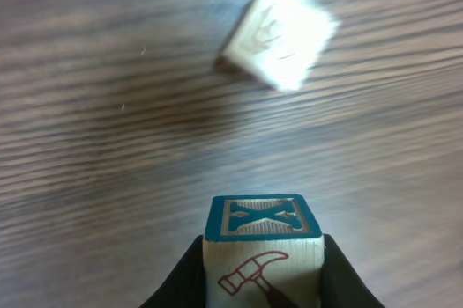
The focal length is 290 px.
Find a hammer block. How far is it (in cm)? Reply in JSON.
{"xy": [263, 237], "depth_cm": 7.3}
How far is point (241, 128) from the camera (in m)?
0.14
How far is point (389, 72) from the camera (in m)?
0.14
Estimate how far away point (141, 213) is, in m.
0.14
